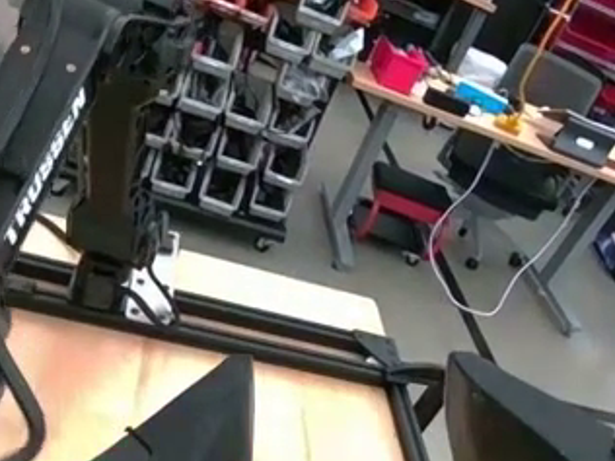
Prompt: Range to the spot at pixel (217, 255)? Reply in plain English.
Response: The camera sees the spot at pixel (217, 255) at a depth of 7.9ft.

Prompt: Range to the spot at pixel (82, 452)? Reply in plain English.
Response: The camera sees the spot at pixel (82, 452) at a depth of 1.8ft.

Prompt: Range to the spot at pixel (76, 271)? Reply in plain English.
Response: The camera sees the spot at pixel (76, 271) at a depth of 2.2ft.

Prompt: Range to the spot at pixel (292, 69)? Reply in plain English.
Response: The camera sees the spot at pixel (292, 69) at a depth of 7.2ft.

